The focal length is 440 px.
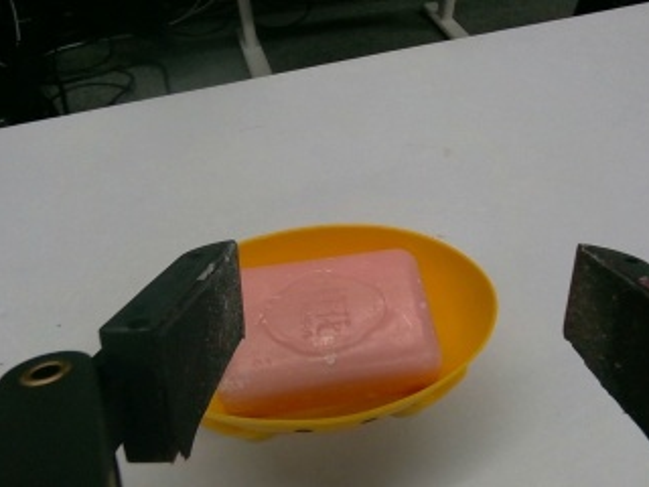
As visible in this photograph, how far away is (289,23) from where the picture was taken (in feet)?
5.701

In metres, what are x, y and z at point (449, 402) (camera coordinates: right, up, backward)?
(0.055, -0.070, -0.188)

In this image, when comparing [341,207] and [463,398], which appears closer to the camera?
[463,398]

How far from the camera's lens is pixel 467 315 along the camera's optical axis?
0.163 metres

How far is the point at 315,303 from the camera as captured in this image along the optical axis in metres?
0.158

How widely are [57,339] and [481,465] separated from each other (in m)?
0.197

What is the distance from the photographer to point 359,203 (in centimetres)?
25.8

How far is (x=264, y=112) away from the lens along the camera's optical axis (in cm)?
31.2

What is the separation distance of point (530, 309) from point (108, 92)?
5.239ft

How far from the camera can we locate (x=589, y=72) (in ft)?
1.093

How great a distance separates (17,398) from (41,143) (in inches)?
11.45

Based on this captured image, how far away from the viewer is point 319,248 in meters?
0.179

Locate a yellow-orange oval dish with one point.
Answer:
(463,295)

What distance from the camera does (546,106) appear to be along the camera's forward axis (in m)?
0.309

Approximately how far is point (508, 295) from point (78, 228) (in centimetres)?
23.6

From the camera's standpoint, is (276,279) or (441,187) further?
(441,187)

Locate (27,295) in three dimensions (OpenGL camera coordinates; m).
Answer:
(-0.147, -0.026, -0.229)

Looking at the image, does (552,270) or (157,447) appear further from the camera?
(552,270)
